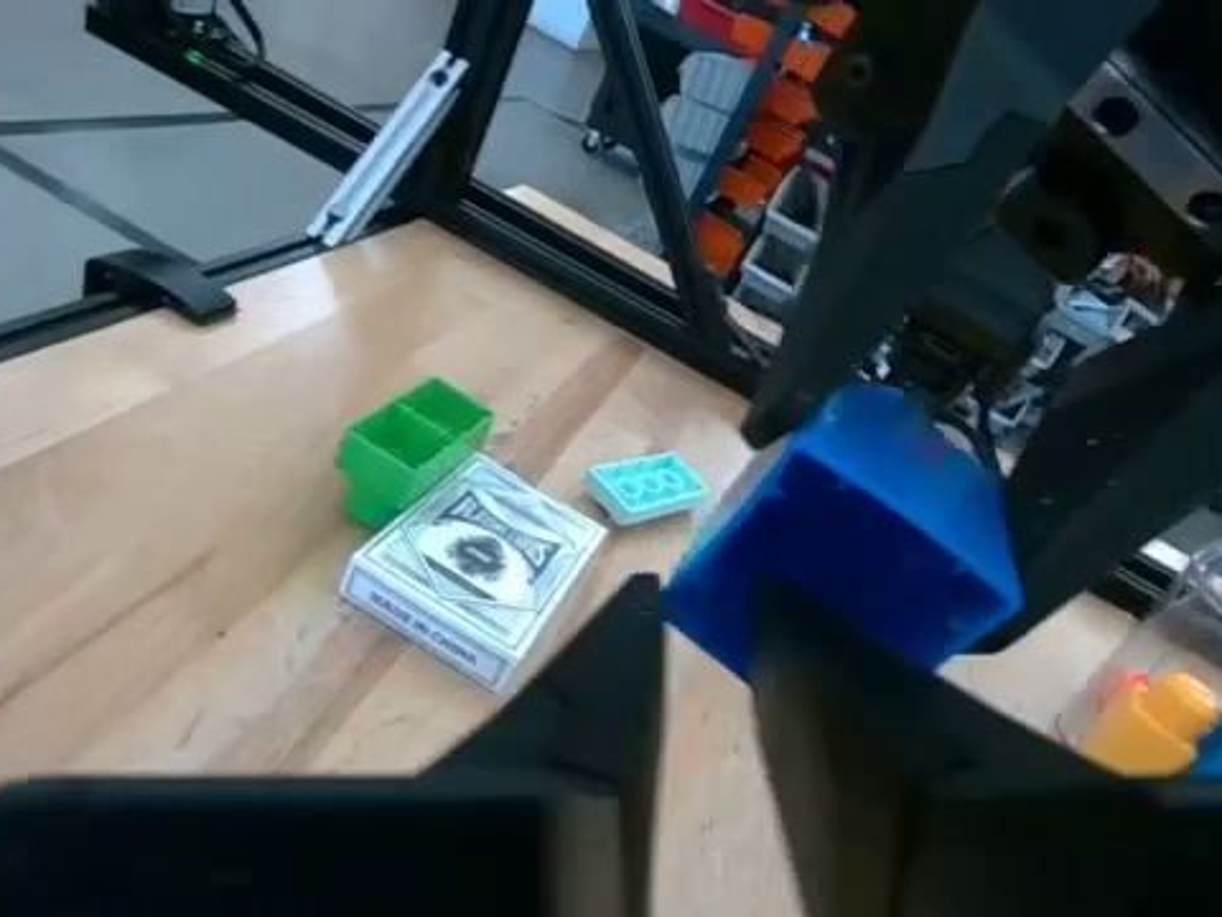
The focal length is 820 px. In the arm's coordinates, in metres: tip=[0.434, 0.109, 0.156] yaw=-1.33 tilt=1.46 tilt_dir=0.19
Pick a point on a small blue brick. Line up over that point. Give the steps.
Small blue brick: at (645, 487)
Where the gripper would land: (702, 600)
Error right in the image ≈ 0.050 m, ignoring height (the point only appears left of the landing spot because of the viewpoint)
Error up in the image ≈ 0.253 m
Image right, in the arm's axes = (cos(yaw), sin(yaw)) = (cos(-1.33), sin(-1.33)) = (0.238, -0.971)
Image up, in the arm's axes = (-sin(yaw), cos(yaw)) = (0.971, 0.238)
Move = error right * image right + error up * image up = 0.050 * (0.238, -0.971) + 0.253 * (0.971, 0.238) = (0.258, 0.012) m
Target = tip + move = (0.434, 0.109) + (0.258, 0.012) = (0.692, 0.121) m
Distance to move = sqrt(0.258^2 + 0.012^2) = 0.258 m
Lined up before moving (within 0.02 m)? 0.258 >= 0.02, so no
